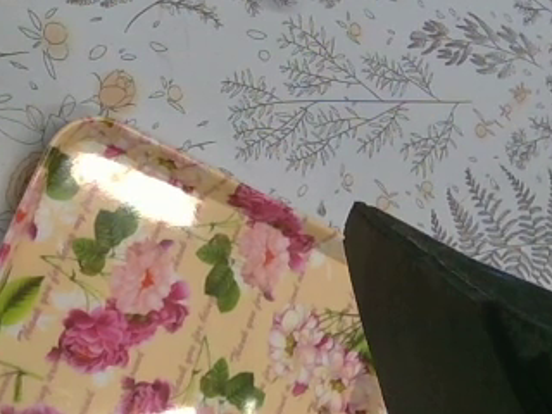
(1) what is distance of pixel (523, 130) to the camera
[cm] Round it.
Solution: 45 centimeters
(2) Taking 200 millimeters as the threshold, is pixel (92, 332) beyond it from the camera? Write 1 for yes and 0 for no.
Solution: 1
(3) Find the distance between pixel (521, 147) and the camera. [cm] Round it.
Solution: 45 centimeters
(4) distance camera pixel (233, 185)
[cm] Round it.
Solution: 32 centimeters
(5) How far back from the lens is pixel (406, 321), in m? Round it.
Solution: 0.12 meters
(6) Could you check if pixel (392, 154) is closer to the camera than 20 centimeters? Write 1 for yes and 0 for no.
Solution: 0
